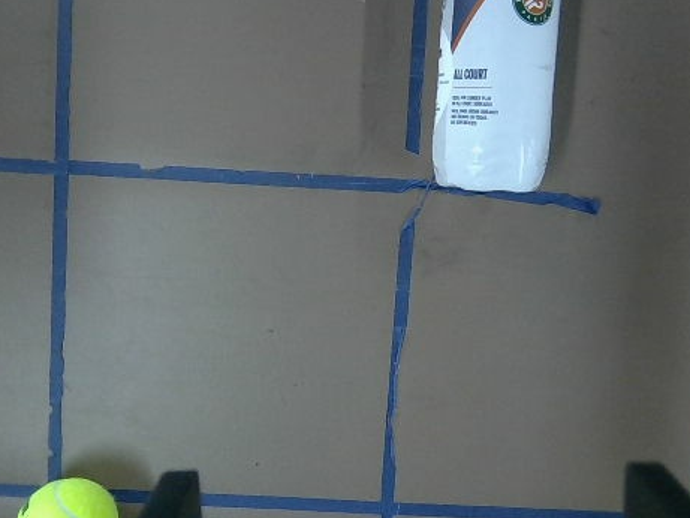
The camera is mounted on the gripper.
Distance of the spot at pixel 126,301 from the lens, in mm? Tell me briefly.
About 499 millimetres from the camera.

the camera and the spot at pixel 68,364 more than 1000 millimetres apart? Answer yes or no.
no

Say the depth of the spot at pixel 584,65. Use mm. Tell me briefly.
Close to 480 millimetres.

Find the distance between the spot at pixel 96,397 and the camera. Use mm. Tell me briefly.
509 millimetres, roughly.

From the camera, how far is the spot at pixel 181,219, in mm? Tell me briefly.
The spot at pixel 181,219 sits about 492 millimetres away.

Checking: how far is the spot at pixel 388,309 from my camera right now, in mm? Tell me briefly.
The depth is 502 millimetres.

How far apart, point to point, are the spot at pixel 96,397 and the spot at pixel 388,309, in mm? Tell me briefly.
220 millimetres or so.

How far does the camera sit from the spot at pixel 428,234, in mm? Tell me briefly.
Maybe 495 millimetres.

